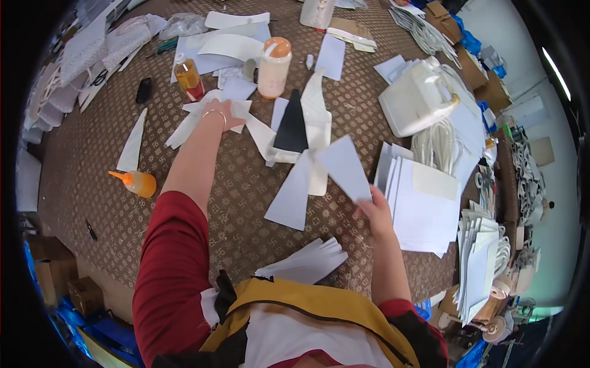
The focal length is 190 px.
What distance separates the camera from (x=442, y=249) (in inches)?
23.12

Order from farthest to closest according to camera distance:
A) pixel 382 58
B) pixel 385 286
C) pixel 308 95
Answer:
pixel 382 58
pixel 308 95
pixel 385 286

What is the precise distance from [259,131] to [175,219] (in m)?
0.378

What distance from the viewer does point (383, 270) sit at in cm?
36.4

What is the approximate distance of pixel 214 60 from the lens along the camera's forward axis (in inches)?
20.69

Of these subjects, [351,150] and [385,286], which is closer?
[385,286]

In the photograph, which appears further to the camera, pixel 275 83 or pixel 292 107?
pixel 292 107

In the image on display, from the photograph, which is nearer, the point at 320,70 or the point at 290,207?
the point at 290,207

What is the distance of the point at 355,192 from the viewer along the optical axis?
46.1cm

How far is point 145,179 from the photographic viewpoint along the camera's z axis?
1.128 feet

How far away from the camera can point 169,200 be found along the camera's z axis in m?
0.212

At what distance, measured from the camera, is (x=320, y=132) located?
559 mm

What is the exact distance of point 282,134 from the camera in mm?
527

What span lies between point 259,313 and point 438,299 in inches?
79.51

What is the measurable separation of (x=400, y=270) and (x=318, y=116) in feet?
1.622

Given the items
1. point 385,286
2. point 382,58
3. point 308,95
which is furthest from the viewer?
point 382,58

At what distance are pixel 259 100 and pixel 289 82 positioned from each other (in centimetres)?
13.0

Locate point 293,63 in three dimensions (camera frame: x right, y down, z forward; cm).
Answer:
(-3.8, -43.9, 60.7)

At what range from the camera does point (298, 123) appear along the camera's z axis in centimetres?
55.1

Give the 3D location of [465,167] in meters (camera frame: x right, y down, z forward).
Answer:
(0.797, -0.061, 0.680)

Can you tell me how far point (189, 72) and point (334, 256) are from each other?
63.9cm

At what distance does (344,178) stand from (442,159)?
473 mm

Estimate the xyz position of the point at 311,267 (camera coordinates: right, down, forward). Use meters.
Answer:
(0.018, 0.224, 0.450)
